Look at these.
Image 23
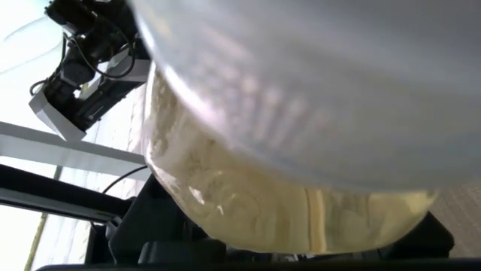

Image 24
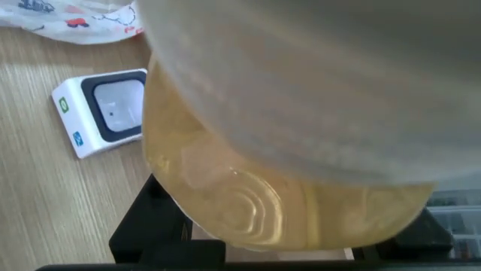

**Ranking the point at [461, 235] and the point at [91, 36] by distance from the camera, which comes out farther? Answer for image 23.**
the point at [91, 36]

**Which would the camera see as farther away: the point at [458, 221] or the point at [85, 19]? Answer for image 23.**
the point at [85, 19]

